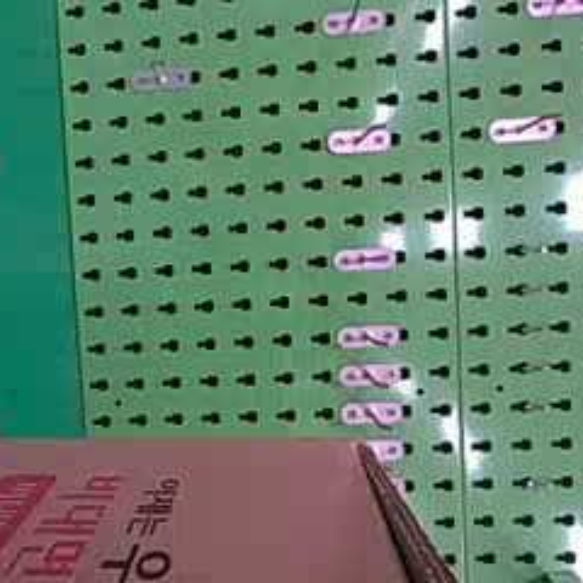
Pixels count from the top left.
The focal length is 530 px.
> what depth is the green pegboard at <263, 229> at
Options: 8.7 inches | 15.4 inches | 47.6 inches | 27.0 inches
27.0 inches
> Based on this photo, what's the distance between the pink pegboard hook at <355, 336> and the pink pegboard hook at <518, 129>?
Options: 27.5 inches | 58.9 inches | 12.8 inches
12.8 inches
